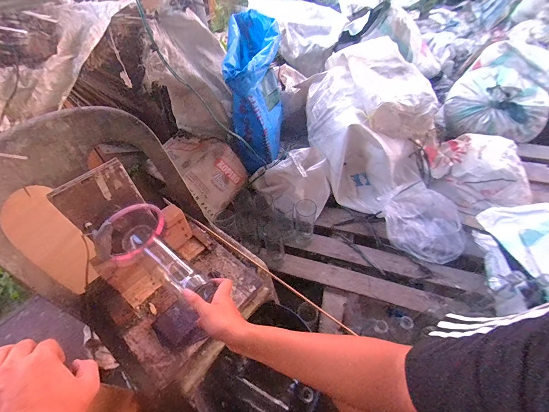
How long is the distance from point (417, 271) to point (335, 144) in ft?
1.87

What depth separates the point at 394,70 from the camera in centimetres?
118.9

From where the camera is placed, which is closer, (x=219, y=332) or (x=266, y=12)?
(x=219, y=332)

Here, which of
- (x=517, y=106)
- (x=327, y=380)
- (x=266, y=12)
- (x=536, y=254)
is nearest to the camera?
(x=327, y=380)

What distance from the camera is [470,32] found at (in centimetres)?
205.7

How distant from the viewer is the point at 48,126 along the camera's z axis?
1.822 feet

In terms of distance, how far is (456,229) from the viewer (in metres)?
1.04

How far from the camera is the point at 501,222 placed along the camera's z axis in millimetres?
896

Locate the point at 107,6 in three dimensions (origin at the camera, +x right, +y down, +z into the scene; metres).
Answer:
(-0.421, -0.502, 0.704)

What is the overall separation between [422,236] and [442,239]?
0.08 meters

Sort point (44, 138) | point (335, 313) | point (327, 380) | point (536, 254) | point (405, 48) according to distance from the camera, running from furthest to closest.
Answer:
point (405, 48)
point (335, 313)
point (536, 254)
point (44, 138)
point (327, 380)

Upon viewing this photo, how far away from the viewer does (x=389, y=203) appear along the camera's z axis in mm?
1124

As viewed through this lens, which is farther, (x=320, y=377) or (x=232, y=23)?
(x=232, y=23)

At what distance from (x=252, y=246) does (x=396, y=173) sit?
0.70 meters

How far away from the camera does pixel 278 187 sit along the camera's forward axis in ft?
3.74

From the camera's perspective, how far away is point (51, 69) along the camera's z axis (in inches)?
25.01

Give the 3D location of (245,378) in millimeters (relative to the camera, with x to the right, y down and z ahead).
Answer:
(-71, 425, 690)

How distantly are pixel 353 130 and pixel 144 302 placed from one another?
3.037 ft

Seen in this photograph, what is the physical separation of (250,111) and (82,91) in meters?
0.73

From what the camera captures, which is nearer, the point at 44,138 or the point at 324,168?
the point at 44,138

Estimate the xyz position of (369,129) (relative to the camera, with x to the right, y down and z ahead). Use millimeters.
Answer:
(360, -291, 1059)

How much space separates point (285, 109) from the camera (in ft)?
4.74

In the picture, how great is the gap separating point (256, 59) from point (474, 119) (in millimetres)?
1023
